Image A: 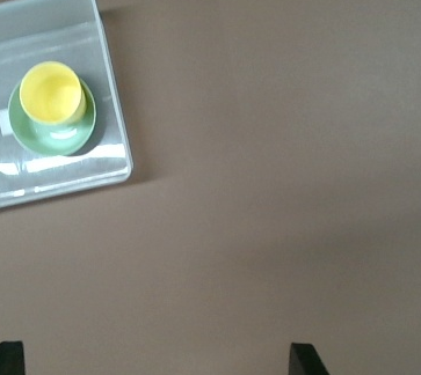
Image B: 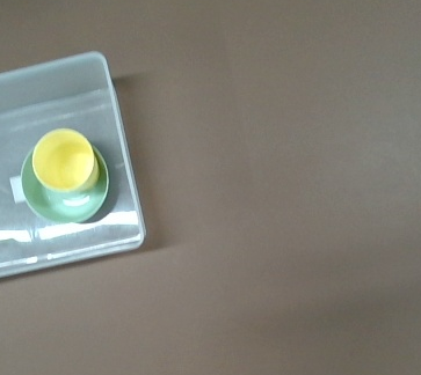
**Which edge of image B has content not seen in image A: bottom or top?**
top

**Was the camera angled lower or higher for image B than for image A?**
higher

